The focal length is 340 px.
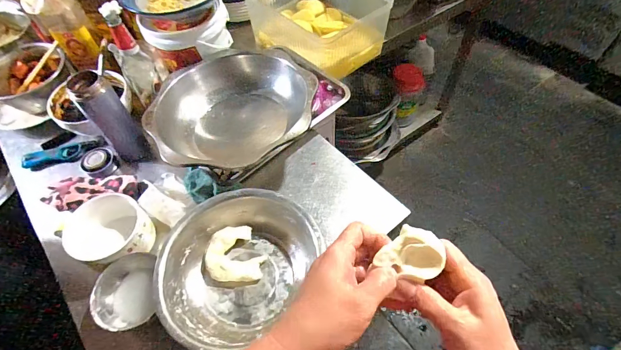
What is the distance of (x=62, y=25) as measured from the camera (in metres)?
0.797

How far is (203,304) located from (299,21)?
0.806 m

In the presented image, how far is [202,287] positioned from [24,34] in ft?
3.039

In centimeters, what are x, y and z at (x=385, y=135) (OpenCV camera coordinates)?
(33.6, -17.9, 151.5)

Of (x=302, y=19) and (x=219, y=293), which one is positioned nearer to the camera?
(x=219, y=293)

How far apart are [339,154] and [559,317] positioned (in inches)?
49.95

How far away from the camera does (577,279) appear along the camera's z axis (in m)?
1.326

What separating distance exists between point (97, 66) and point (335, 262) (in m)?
0.859

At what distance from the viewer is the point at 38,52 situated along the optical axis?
891 mm

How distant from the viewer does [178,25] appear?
30.80 inches

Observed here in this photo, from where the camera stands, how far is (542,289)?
4.711 ft

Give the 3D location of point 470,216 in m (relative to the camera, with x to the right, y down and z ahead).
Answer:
(0.821, 0.213, 1.730)

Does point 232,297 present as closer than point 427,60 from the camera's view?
Yes

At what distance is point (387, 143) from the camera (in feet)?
4.994

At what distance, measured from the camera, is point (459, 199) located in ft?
5.791

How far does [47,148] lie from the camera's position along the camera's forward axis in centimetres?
81.1

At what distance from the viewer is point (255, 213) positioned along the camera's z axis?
658 mm

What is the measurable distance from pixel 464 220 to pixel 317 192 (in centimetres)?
130.3

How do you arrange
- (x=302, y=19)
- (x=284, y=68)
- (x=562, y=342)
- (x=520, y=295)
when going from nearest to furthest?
1. (x=284, y=68)
2. (x=302, y=19)
3. (x=562, y=342)
4. (x=520, y=295)

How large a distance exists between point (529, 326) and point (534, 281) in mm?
191

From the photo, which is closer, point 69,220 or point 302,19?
point 69,220

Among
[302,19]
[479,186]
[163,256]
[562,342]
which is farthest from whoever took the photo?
[479,186]

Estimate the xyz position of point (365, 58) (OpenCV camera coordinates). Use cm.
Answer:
(15.2, -32.4, 93.9)
